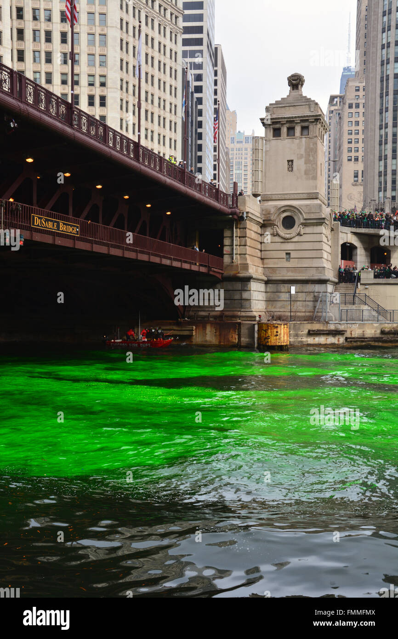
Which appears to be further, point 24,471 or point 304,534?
point 24,471

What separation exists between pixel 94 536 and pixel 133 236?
23902 millimetres

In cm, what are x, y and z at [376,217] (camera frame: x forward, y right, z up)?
(6712, 2030, 1168)

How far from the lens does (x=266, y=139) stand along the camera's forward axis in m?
47.5

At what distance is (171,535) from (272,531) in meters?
1.35

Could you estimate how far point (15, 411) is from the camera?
17828mm

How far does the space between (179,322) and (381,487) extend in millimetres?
32676

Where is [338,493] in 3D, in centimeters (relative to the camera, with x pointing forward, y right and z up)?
(966, 230, -287)

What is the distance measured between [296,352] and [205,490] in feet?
96.0

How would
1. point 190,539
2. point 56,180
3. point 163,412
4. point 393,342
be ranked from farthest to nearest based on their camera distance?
point 393,342 > point 56,180 > point 163,412 > point 190,539

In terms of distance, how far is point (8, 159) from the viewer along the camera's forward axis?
22906mm

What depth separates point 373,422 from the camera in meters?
16.2

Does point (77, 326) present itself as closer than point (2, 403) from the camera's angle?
No

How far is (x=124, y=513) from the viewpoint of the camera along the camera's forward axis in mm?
8508

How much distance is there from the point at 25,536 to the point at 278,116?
4481 cm

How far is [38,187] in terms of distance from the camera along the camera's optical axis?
2903cm

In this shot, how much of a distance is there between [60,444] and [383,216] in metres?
60.9

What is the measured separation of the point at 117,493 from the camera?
31.3ft

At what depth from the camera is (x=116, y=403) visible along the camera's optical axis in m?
19.3

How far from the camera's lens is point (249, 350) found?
40.2m

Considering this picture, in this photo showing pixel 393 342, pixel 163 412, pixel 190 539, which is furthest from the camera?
pixel 393 342

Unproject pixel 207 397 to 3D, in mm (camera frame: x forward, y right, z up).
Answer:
(20641, 283, -2753)

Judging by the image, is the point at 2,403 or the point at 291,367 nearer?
the point at 2,403
